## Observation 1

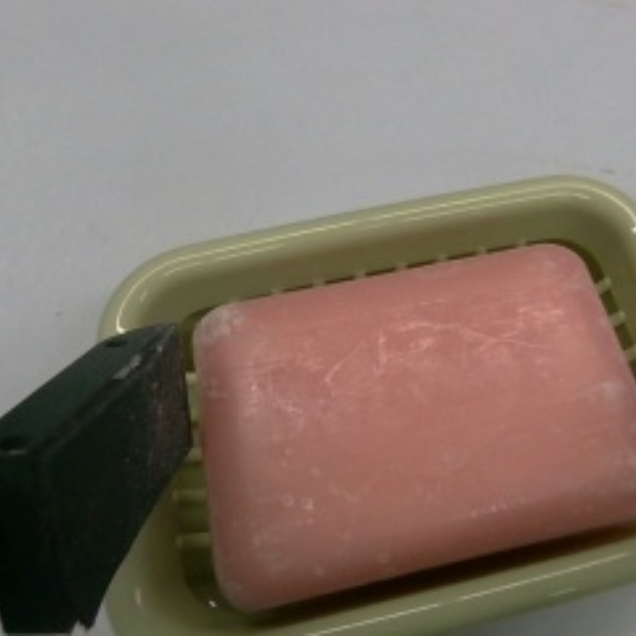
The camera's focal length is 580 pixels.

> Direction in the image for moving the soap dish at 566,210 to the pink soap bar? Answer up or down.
down
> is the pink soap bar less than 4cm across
no
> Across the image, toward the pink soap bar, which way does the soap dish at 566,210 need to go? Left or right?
left
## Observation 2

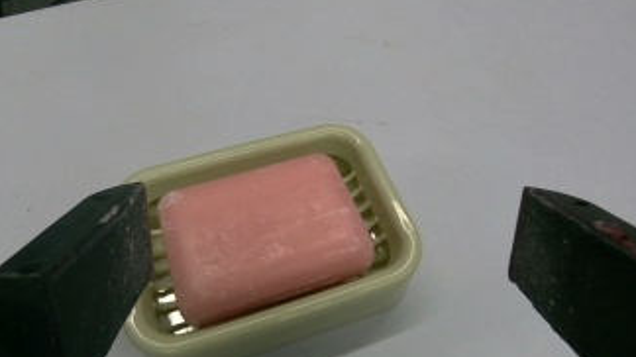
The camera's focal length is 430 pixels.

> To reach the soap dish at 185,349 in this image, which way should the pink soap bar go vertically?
down
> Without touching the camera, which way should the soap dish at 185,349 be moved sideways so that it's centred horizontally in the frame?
right
